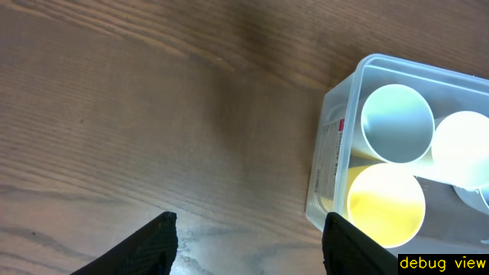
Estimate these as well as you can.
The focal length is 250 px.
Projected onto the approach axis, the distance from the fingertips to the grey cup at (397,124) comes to 163 millimeters.
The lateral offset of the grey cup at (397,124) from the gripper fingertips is 157 millimeters right.
